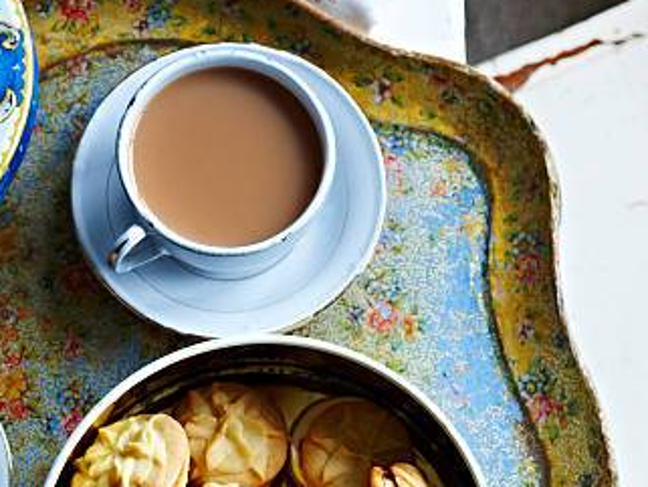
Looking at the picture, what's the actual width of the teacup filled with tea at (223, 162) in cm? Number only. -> 9.7
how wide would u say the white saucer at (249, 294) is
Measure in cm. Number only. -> 13.8
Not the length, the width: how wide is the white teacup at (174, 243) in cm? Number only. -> 9.5
